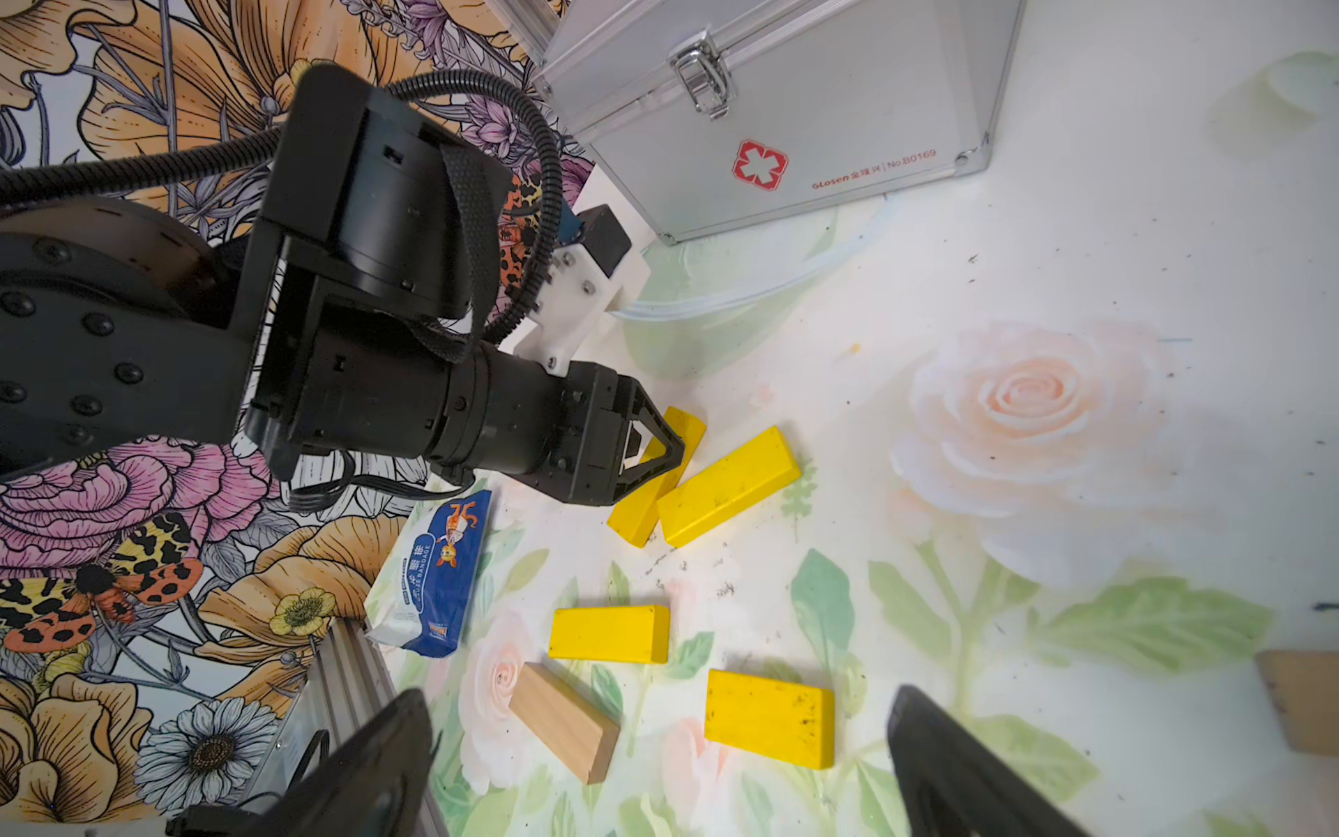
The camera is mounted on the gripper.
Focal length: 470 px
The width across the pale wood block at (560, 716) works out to 3.6 cm.
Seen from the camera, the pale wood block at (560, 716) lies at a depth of 29.6 cm.
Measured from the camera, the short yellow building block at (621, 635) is 29.0 cm away.
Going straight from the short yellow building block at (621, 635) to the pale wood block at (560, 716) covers 6.4 cm.
